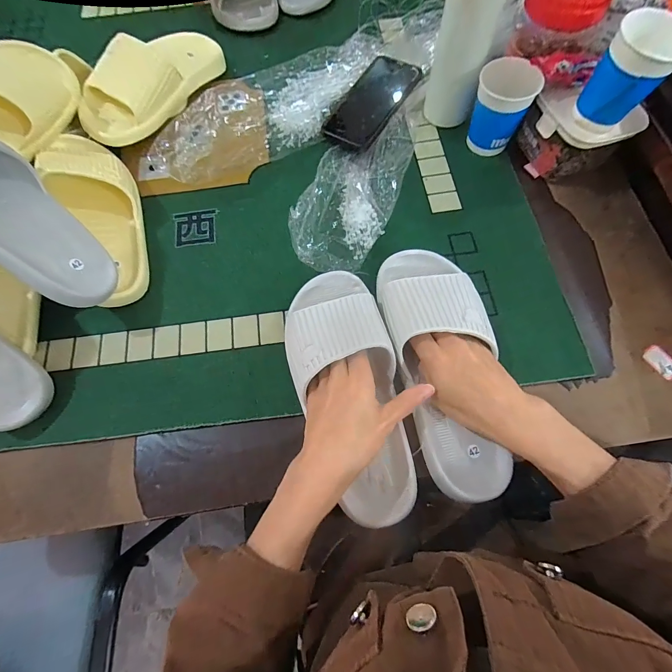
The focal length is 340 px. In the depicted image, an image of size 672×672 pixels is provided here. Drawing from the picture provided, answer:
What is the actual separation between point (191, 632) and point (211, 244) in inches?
15.74

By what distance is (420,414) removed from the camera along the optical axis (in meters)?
0.33

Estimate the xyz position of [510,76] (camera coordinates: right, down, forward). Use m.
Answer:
(0.229, -0.340, 0.478)

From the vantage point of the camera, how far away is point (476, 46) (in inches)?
16.34

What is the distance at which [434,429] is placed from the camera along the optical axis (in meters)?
0.33

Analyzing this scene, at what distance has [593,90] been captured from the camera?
0.40 m

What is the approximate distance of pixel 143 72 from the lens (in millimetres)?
461

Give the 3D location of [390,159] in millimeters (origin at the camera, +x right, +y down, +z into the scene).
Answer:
(69, -222, 452)

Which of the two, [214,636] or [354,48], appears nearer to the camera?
[214,636]

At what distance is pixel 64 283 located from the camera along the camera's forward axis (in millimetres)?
343

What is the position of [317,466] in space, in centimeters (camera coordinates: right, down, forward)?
(-1.5, 10.5, 26.9)

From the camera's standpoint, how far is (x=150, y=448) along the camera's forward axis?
1.158 feet

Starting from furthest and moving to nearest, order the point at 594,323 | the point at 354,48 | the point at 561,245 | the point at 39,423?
the point at 354,48 > the point at 561,245 > the point at 594,323 > the point at 39,423

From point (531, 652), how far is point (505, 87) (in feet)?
1.98

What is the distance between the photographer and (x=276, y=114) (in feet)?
1.63

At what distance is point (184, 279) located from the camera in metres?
0.43

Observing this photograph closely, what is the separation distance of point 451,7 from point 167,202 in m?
0.41

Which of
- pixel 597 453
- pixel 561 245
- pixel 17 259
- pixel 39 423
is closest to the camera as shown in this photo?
pixel 597 453

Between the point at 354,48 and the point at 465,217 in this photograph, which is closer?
the point at 465,217

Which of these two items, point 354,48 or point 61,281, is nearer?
point 61,281

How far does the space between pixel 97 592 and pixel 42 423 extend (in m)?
0.31

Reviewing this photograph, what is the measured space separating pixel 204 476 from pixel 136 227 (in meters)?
0.32

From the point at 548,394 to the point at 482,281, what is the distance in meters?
0.14
